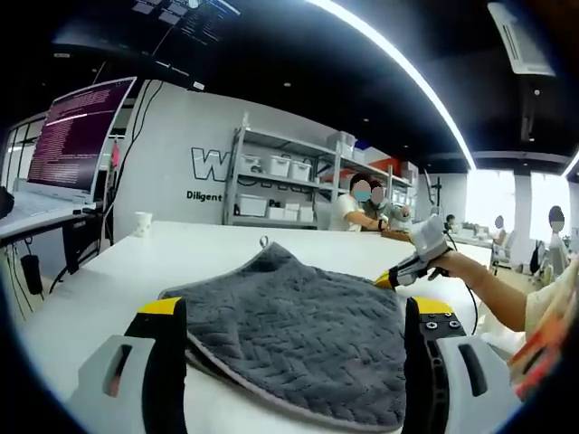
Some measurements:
The actual distance between the grey textured towel @ (298,316) and the paper cup @ (142,223) is close to 0.60 metres.
The estimated depth of the grey textured towel @ (298,316) from the camera is 0.24 metres.
The nearer to the camera, of the paper cup @ (142,223) and the spot at pixel (421,149), is the paper cup @ (142,223).
From the viewpoint of this photo, the spot at pixel (255,316) is 0.23 metres away.
Of the spot at pixel (257,125) and the spot at pixel (160,188), the one nearer the lens is the spot at pixel (160,188).
